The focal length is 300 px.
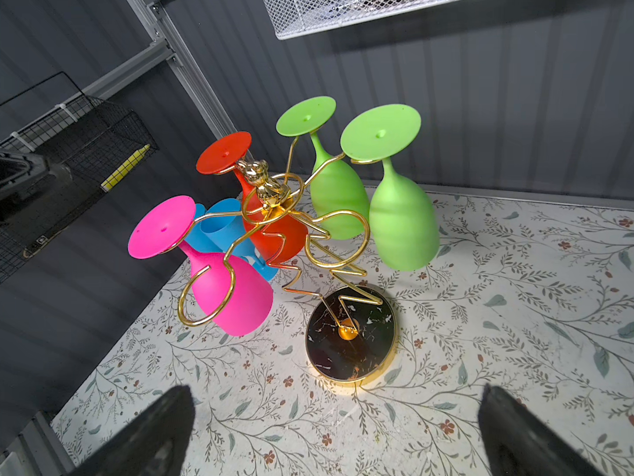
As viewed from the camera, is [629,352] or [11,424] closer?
[629,352]

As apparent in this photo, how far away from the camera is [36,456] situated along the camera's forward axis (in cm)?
59.8

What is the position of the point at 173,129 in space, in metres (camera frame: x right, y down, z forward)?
(-0.370, -0.264, 0.794)

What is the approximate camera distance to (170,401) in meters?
0.09

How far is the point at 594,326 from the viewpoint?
364 mm

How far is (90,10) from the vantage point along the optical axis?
2.053 ft

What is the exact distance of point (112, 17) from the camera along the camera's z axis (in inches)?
25.81

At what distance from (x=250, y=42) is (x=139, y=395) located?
0.70 metres

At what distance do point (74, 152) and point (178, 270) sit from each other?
0.32 meters

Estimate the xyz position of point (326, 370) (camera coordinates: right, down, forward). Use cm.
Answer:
(1.5, 18.9, 45.3)

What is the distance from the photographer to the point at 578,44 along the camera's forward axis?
0.36m

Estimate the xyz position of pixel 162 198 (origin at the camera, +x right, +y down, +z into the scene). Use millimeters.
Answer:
(-400, -97, 801)

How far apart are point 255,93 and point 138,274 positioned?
1.711 feet

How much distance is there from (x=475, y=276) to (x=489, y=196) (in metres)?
0.18

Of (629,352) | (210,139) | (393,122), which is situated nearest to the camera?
(393,122)

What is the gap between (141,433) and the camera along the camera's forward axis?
0.07 m

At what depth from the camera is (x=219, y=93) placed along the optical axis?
32.05 inches

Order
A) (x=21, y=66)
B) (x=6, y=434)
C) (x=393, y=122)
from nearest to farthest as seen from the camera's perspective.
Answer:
(x=393, y=122)
(x=21, y=66)
(x=6, y=434)

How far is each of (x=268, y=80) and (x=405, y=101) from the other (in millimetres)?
329

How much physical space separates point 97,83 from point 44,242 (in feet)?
1.09

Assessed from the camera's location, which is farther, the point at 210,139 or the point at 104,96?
the point at 210,139

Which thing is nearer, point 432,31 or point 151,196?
point 432,31

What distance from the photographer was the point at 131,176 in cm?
73.5
